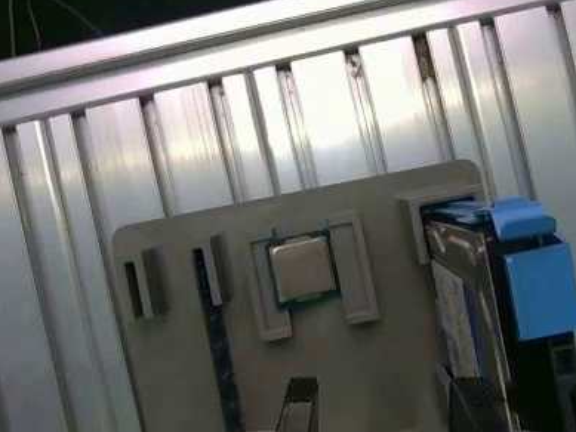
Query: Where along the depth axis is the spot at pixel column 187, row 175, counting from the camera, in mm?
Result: Approximately 342 millimeters
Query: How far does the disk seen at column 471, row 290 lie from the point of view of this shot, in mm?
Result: Approximately 204 millimeters
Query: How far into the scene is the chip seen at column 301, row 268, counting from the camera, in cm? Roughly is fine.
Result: Approximately 32 centimeters
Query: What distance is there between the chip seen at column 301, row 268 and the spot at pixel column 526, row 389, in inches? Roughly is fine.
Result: Approximately 6 inches
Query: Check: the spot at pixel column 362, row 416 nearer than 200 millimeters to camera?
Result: Nope
